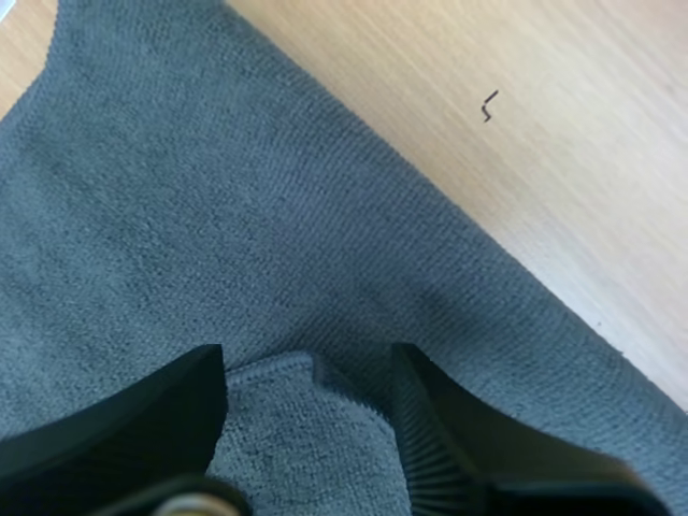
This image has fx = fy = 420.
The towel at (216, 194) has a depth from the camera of 13.9 centimetres.
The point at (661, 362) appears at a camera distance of 12.3 centimetres.
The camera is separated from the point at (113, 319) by 14.6 centimetres.
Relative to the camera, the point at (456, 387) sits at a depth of 7.5 centimetres.
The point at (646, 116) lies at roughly 12.0 centimetres from the camera.
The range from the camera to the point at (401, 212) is 12.5 centimetres.
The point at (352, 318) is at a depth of 13.3 centimetres.
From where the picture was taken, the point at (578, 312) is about 12.5 centimetres away.
